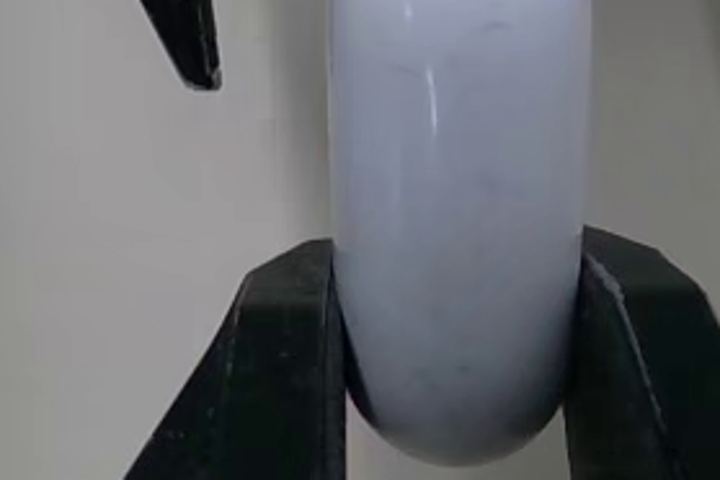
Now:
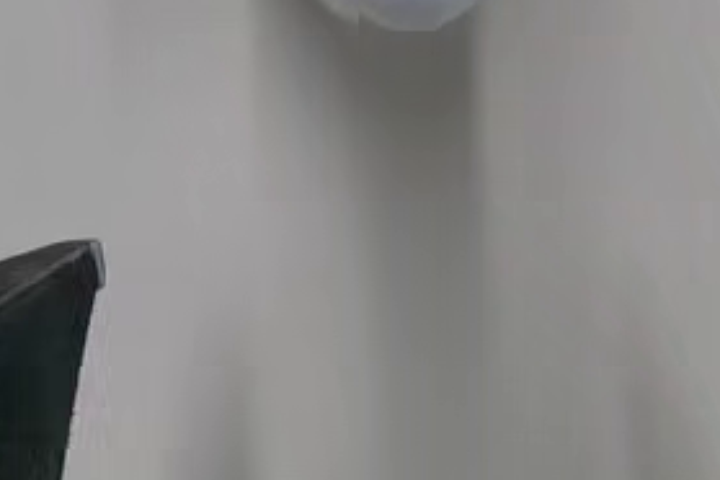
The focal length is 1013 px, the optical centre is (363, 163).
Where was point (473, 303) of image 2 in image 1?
hidden
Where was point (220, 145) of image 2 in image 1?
hidden
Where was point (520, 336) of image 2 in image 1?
out of view
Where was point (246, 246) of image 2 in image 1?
hidden
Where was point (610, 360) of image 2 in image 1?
out of view
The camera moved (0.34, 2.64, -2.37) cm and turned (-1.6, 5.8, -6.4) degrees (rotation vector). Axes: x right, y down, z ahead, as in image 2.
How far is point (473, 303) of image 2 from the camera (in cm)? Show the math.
Same point in image 1: hidden, so can't triangulate
Depth: about 20.2 cm
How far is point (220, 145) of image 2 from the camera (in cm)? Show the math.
Same point in image 1: hidden, so can't triangulate
Depth: about 20.5 cm
